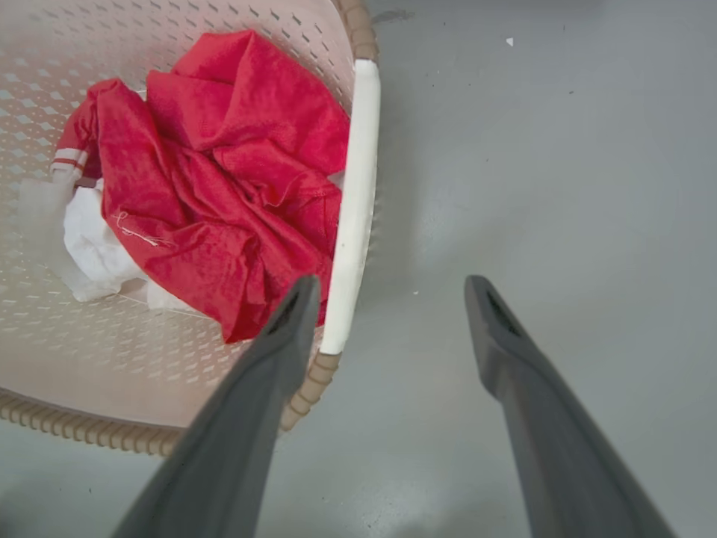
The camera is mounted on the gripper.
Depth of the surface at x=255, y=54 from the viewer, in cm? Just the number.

23.0

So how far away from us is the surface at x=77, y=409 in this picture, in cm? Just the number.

18.3

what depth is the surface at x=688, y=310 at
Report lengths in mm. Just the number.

267

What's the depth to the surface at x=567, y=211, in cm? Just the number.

27.8

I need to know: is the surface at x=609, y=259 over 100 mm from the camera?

yes

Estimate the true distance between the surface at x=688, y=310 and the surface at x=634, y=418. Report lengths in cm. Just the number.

9.7

